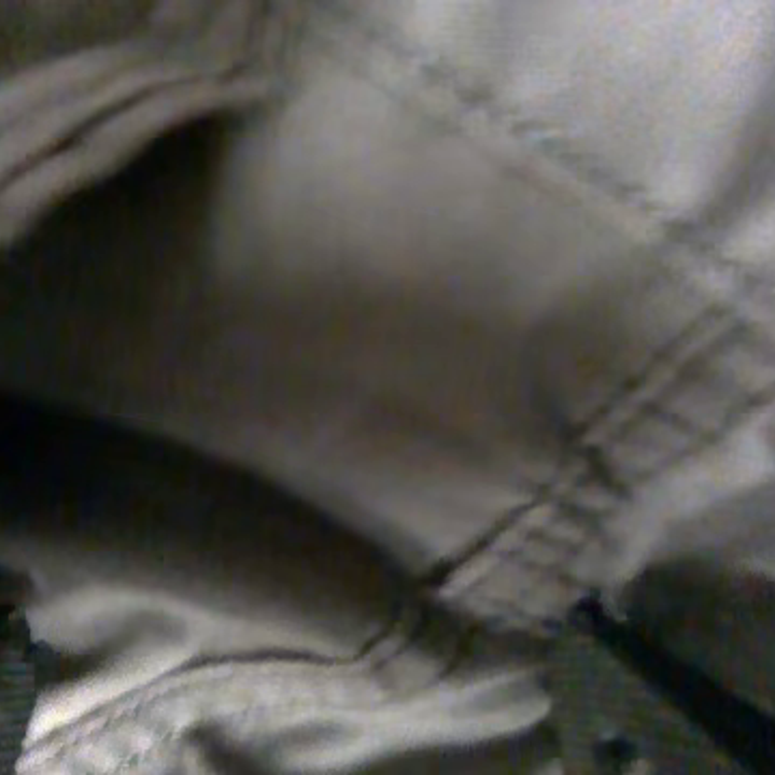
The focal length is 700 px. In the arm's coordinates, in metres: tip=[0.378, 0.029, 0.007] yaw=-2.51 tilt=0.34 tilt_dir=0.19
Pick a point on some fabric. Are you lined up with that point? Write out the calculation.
Fabric: pixel (466, 298)
Spot straight below the gripper: (315, 600)
Error right in the image ≈ 0.019 m
Error up in the image ≈ 0.047 m
Image right, in the arm's axes = (cos(yaw), sin(yaw)) = (cos(-2.51), sin(-2.51)) = (-0.807, -0.590)
Image up, in the arm's axes = (-sin(yaw), cos(yaw)) = (0.590, -0.807)
Move = error right × image right + error up × image up = 0.019 × (-0.807, -0.590) + 0.047 × (0.590, -0.807) = (0.012, -0.049) m
Goal = tip + move = (0.378, 0.029) + (0.012, -0.049) = (0.390, -0.020) m
Distance to move = √(0.012² + (-0.049)²) = 0.050 m
Lined up (within 0.02 m)? 0.050 ≥ 0.02, so no
